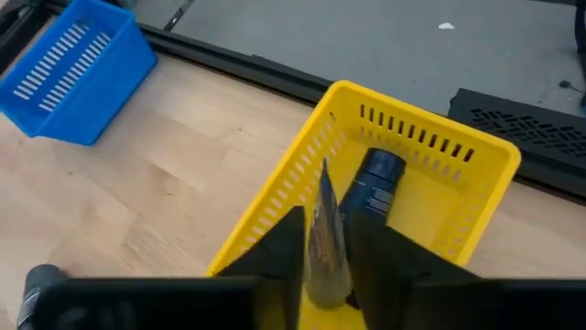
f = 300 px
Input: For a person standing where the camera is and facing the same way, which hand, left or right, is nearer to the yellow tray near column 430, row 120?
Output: right
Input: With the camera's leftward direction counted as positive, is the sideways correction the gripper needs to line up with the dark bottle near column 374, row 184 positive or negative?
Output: negative
